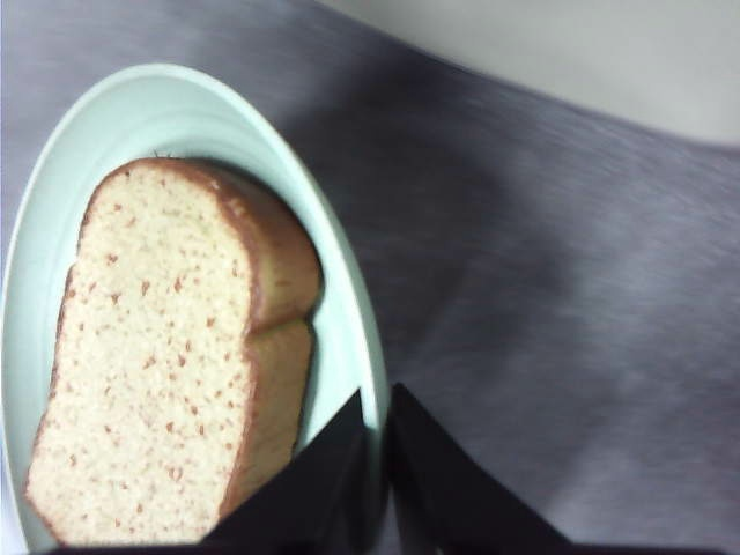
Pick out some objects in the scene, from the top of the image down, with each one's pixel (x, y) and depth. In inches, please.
1. white object: [671, 66]; 5.7 in
2. bread slice: [184, 343]; 5.8 in

